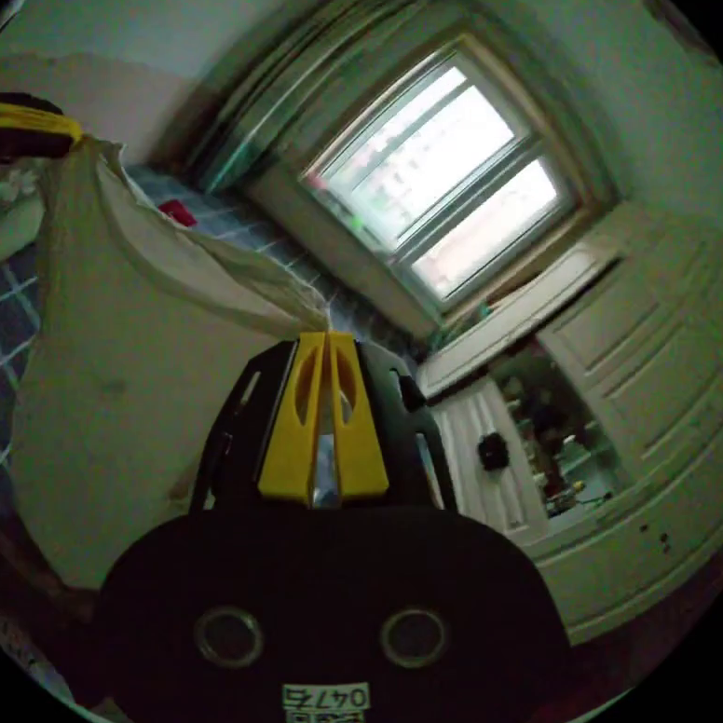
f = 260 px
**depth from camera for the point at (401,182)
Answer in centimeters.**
Approximately 161.2 centimeters.

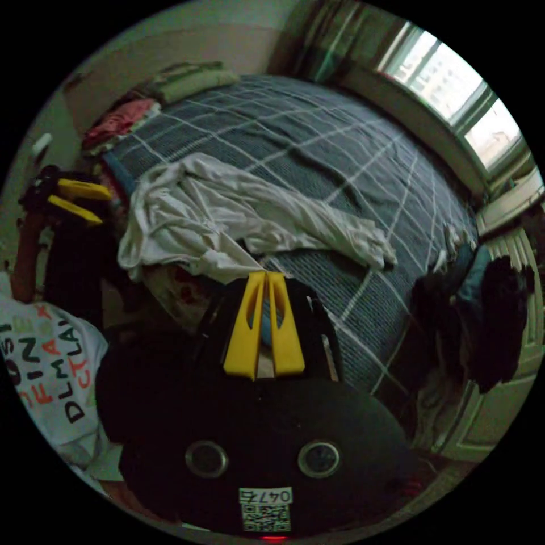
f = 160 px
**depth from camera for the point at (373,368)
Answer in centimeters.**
Approximately 26.3 centimeters.

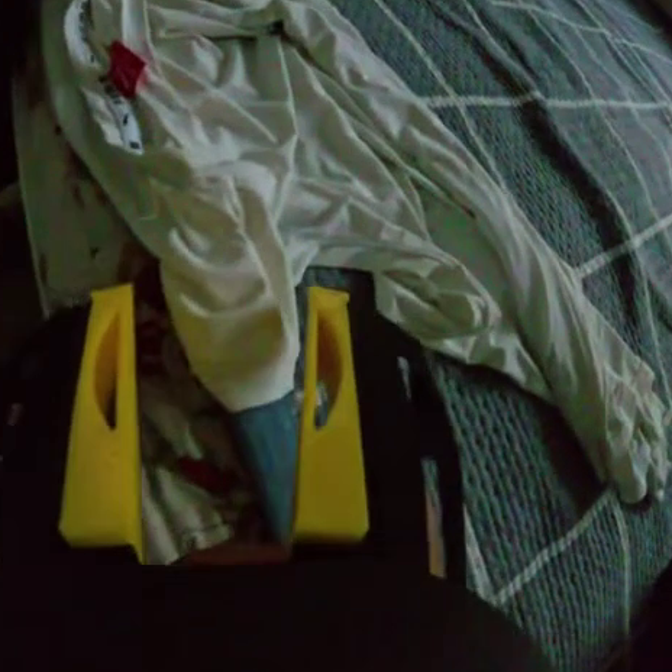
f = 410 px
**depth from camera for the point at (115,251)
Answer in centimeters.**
Approximately 19.8 centimeters.

